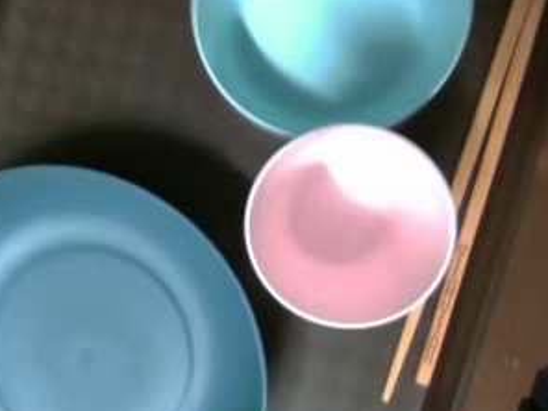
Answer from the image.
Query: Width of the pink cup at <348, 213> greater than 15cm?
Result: No
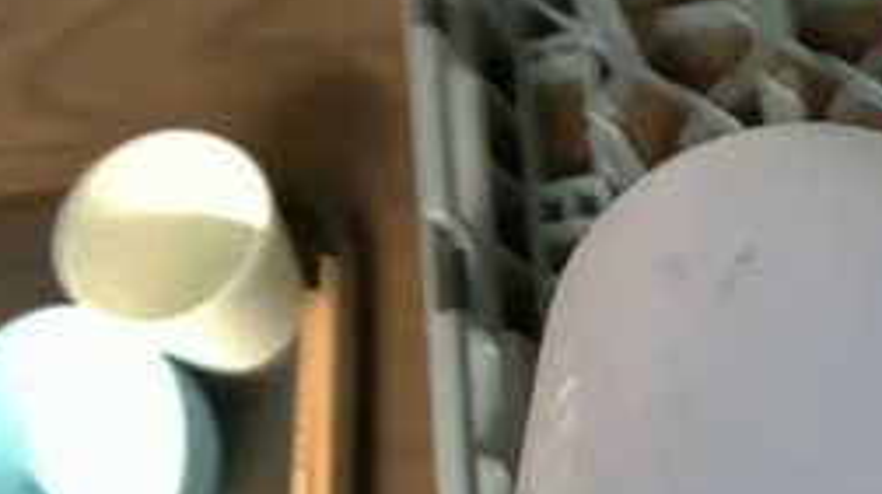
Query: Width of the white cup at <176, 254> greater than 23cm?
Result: No
